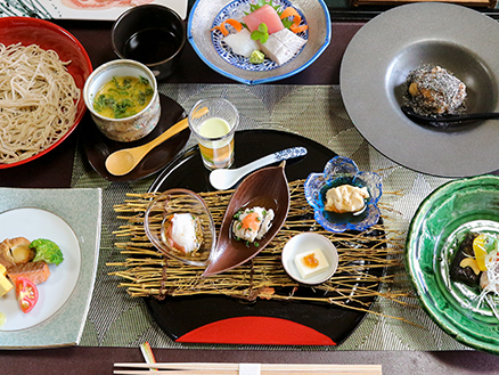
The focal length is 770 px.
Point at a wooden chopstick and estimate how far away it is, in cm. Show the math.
Location: (253, 369)
Edge pixels: (114, 369), (381, 372)
Apparent size = √((381 - 114)² + (372 - 369)²) = 267 px
Real size ≈ 21.8 cm
Depth = focal length × real size / apparent size = 770 × 21.8 / 267 = 62.9 cm
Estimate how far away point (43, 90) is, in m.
0.739
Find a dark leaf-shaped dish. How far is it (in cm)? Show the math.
Location: (244, 198)
Edge pixels: (213, 275), (284, 163)
Apparent size = √((284 - 213)² + (275 - 163)²) = 133 px
Real size ≈ 11.7 cm
Depth = focal length × real size / apparent size = 770 × 11.7 / 133 = 67.7 cm
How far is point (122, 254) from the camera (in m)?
0.674
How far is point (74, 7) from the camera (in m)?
0.799
